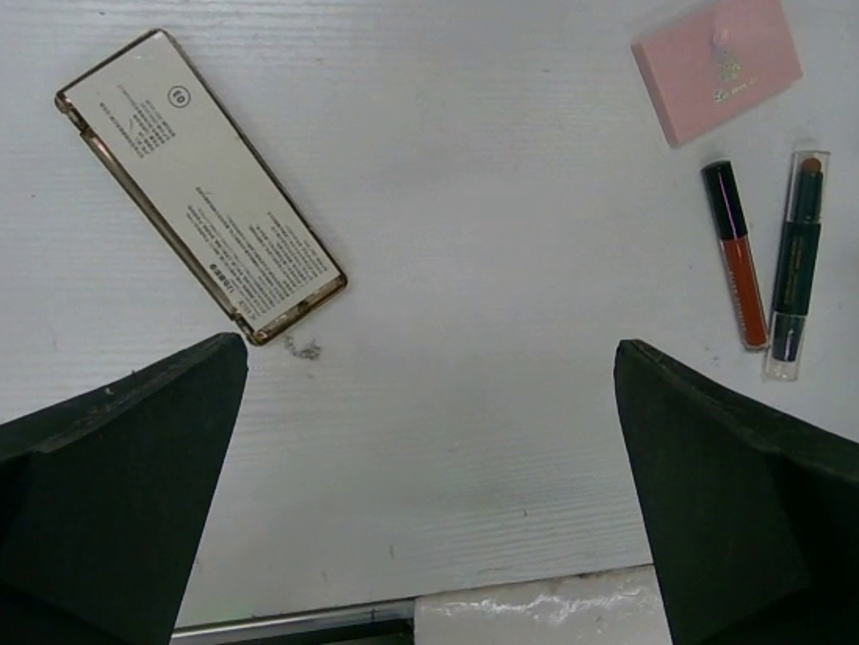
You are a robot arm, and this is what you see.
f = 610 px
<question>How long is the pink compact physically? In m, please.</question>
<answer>0.076 m.</answer>
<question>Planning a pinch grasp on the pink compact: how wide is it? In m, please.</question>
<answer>0.052 m.</answer>
